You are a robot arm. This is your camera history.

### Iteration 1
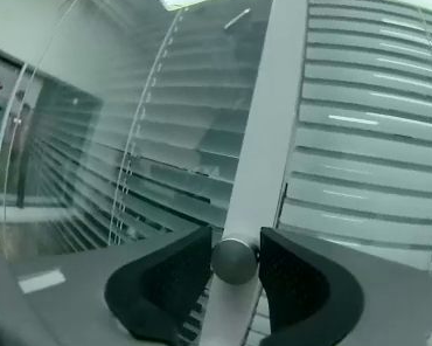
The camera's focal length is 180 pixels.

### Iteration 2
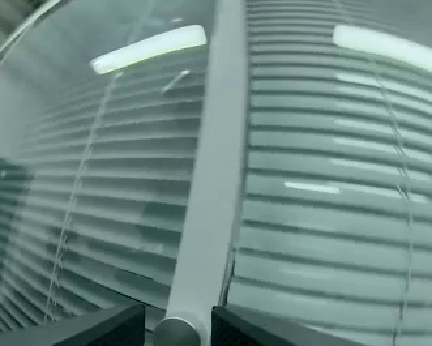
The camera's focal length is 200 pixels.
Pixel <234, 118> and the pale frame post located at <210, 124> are 17 mm apart.
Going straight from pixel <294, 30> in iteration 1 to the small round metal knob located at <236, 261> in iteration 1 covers 170 mm.
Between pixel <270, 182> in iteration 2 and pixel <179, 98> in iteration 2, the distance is 127 mm.
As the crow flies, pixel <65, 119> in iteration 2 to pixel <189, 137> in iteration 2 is 223 mm.
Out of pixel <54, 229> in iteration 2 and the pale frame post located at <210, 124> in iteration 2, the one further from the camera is pixel <54, 229> in iteration 2.
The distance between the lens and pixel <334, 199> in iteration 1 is 109 mm.
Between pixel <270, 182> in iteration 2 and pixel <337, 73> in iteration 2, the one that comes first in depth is pixel <270, 182> in iteration 2.
